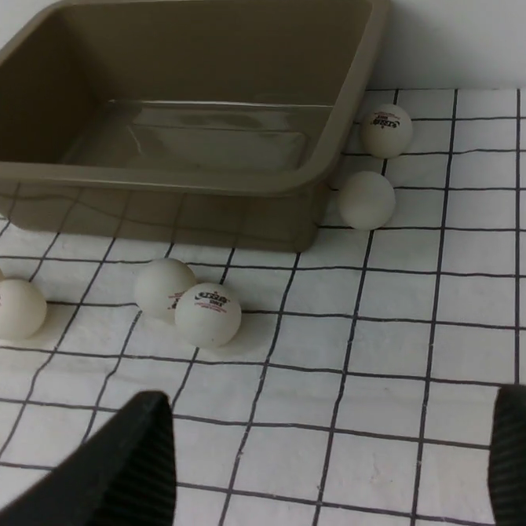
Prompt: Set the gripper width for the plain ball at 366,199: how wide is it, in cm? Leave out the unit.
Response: 3.9

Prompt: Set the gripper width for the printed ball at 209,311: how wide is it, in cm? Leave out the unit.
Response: 3.9

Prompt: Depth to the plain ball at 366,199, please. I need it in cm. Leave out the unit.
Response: 47.6

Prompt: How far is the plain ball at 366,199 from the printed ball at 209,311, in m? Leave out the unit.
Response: 0.133

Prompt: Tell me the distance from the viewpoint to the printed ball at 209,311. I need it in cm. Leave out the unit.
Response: 41.9

